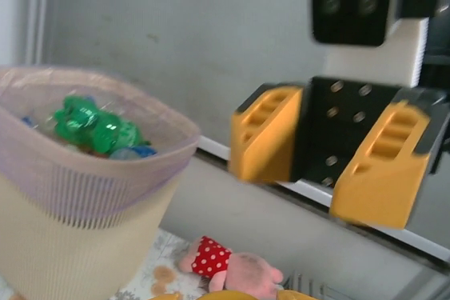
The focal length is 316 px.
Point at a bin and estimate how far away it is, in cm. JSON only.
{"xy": [74, 217], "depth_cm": 36.5}
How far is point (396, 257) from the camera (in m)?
0.768
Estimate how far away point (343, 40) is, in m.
0.172
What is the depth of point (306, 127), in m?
0.198
